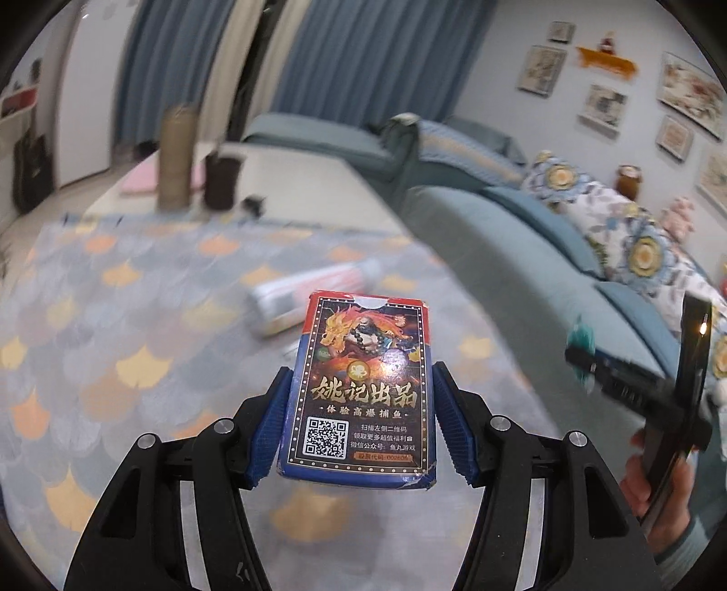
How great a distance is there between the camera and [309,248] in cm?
41.4

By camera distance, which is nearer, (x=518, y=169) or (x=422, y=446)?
(x=422, y=446)

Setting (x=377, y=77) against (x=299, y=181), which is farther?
(x=377, y=77)

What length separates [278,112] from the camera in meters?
1.68

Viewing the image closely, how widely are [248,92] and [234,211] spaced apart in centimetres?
190.1

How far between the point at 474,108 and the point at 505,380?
7.792ft

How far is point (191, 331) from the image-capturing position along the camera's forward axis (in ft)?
0.77

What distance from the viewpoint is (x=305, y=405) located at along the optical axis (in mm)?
101

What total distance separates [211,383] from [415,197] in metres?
1.06

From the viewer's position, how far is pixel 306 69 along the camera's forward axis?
150.0 centimetres

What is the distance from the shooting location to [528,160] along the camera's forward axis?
4.691 feet

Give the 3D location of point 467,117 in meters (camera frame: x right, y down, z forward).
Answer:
(0.887, -1.561, 1.881)

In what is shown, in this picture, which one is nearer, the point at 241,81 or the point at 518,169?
the point at 518,169

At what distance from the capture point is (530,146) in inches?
54.94

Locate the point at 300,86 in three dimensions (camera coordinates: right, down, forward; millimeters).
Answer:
(-463, -1586, 1587)

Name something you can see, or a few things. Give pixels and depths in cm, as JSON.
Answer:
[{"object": "teal bag", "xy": [581, 339], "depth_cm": 19.5}]

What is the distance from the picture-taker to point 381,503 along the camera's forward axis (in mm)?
174

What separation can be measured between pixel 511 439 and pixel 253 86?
7.586 feet
